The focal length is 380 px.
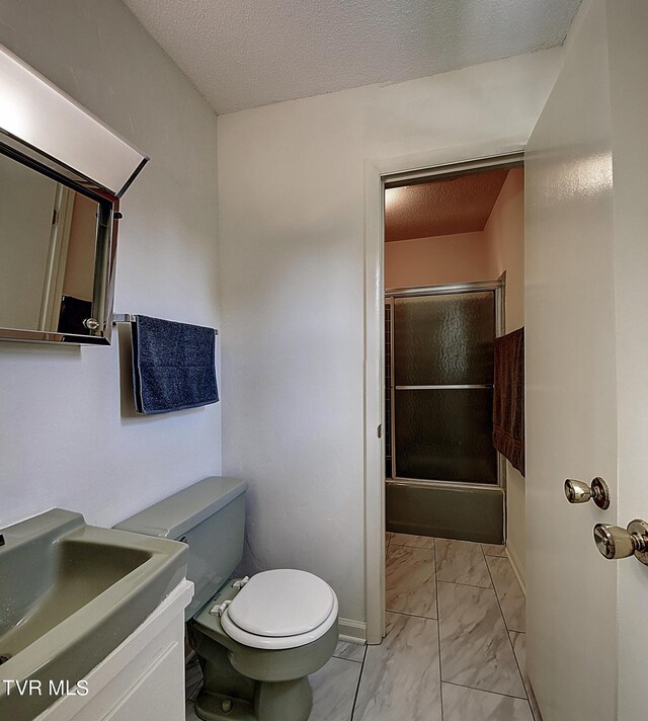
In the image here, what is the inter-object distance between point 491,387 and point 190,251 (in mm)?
2218

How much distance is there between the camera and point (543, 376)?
1172 millimetres

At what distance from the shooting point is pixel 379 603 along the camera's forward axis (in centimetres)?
161

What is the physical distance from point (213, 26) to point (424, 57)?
0.79 m

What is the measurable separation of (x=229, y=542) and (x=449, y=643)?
1050 mm

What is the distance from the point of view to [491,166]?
1521mm

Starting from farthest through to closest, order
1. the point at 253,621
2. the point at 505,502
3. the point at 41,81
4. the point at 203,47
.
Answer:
the point at 505,502 > the point at 203,47 > the point at 253,621 > the point at 41,81

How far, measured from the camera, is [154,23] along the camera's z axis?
1.33 m

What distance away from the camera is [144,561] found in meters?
0.86

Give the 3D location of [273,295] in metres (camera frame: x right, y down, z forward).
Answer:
(-0.23, -0.30, 1.73)

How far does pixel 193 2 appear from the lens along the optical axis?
124 cm

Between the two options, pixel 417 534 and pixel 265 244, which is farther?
pixel 417 534

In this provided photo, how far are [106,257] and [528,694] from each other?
6.79ft

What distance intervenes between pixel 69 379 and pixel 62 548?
0.44m

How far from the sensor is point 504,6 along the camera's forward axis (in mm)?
1252

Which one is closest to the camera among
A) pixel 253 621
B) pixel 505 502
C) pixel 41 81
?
pixel 41 81

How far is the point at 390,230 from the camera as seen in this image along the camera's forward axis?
3.38 meters

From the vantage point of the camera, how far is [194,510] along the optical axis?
1284mm

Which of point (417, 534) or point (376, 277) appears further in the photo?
point (417, 534)

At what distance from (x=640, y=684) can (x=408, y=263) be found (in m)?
3.34

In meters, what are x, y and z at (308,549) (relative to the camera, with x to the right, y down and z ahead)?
(-0.07, 0.85, 1.68)

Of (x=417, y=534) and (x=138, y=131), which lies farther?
(x=417, y=534)

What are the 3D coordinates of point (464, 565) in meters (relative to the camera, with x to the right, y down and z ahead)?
(0.85, 1.24, 2.28)
